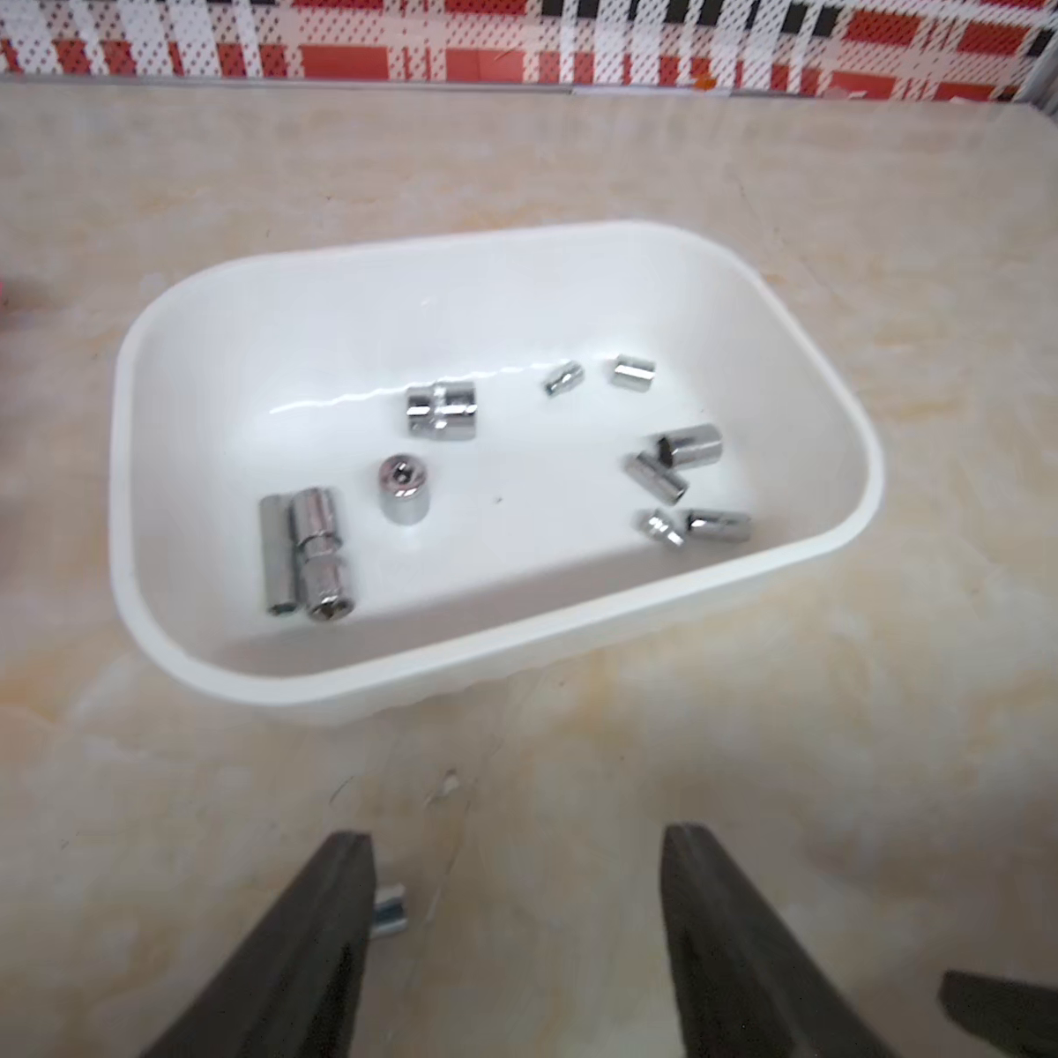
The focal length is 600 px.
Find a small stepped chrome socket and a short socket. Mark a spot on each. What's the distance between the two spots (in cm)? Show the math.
Small stepped chrome socket: pixel (726, 526), depth ~ 25.4 cm
Short socket: pixel (403, 475), depth ~ 23.7 cm
Offset in the image plane ~ 13.6 cm
Depth offset = 25.4 - 23.7 = 1.7 cm
Distance = sqrt(offset in the image plane**2 + depth offset**2) = sqrt(13.6**2 + 1.7**2) = 13.7 cm
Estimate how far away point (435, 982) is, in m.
0.171
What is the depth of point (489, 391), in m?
0.286
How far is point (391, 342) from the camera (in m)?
0.261
